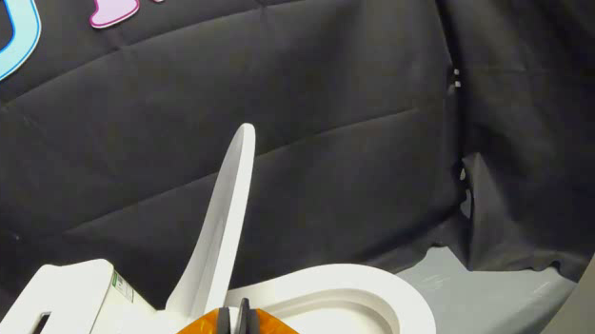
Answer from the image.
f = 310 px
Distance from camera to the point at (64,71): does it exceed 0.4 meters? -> Yes
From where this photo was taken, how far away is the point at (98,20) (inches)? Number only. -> 20.2
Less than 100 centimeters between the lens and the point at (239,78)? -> Yes
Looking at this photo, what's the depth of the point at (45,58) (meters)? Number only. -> 0.486
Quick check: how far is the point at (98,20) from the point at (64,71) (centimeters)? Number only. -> 15.4
